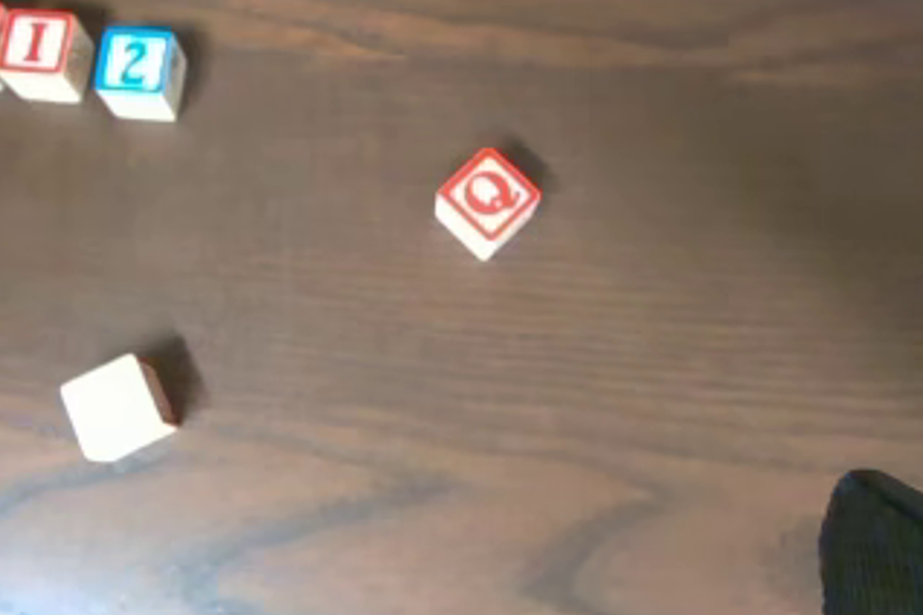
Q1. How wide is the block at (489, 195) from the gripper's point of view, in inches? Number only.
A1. 1.4

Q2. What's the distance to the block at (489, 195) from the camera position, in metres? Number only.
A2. 0.373

